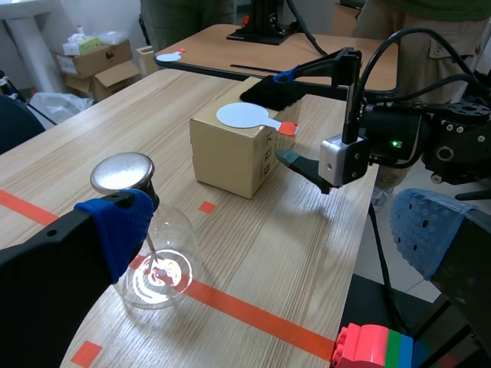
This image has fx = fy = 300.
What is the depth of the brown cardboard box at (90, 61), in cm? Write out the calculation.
True size ≈ 49.8 cm
Edges: (58, 67), (131, 55)
Apparent size = √((131 - 58)² + (67 - 55)²) = 74 px
Depth = focal length · true size / apparent size = 300 · 49.8 / 74 = 201.9 cm
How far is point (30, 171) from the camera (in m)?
0.475
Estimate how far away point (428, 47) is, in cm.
86.3
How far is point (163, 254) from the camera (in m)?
0.292
